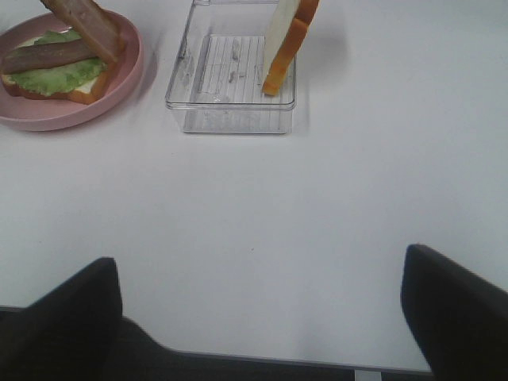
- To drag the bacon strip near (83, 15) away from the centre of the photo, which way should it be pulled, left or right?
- left
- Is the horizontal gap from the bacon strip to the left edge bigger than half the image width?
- no
